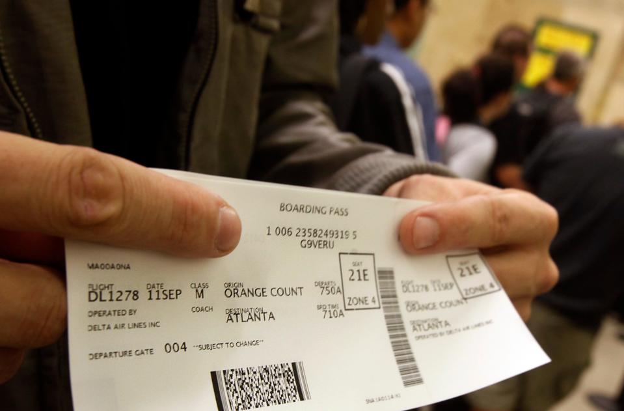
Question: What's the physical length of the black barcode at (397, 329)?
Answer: 5.8 cm

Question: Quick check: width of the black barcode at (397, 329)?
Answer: 0.8 cm

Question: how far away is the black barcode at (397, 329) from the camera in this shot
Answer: 25.7 cm

